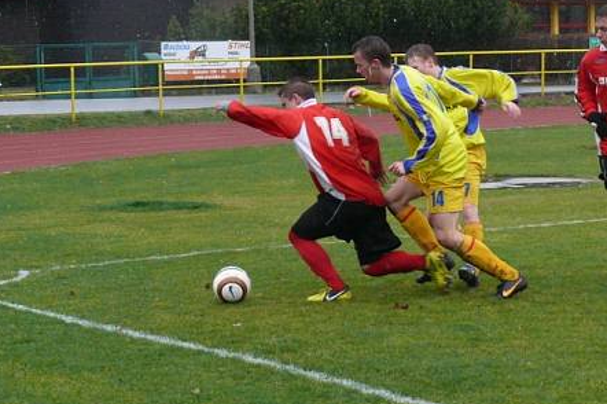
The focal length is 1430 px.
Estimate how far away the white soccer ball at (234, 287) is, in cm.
973.4
